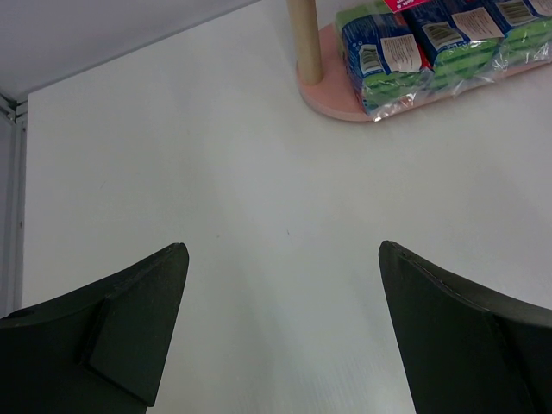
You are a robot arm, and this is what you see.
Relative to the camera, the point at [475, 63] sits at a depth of 14 inches.
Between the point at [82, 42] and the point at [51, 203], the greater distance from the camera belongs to the point at [82, 42].
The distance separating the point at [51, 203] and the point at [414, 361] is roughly 21 inches.
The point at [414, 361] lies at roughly 4 inches from the camera.
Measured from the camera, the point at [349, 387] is 13 inches away.
